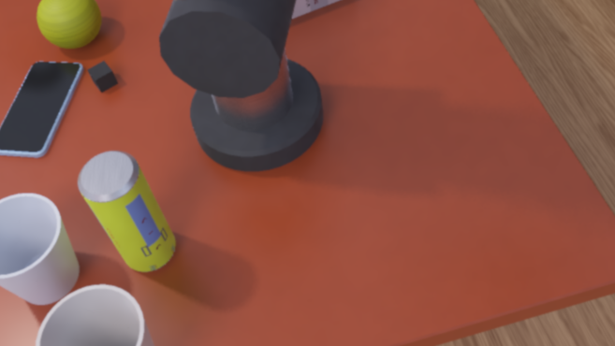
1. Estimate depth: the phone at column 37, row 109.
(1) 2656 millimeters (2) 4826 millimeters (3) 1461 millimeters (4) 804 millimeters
(4)
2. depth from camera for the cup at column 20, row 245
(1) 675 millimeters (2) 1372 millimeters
(1)
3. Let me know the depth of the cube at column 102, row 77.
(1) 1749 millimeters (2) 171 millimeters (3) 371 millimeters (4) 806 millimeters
(4)
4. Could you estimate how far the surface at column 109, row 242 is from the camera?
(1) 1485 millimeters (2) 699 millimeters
(2)
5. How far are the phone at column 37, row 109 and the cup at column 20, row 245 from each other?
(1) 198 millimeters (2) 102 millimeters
(1)
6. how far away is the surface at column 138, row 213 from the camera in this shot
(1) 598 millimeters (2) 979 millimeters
(1)
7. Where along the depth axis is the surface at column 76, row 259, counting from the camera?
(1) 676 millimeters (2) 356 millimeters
(1)
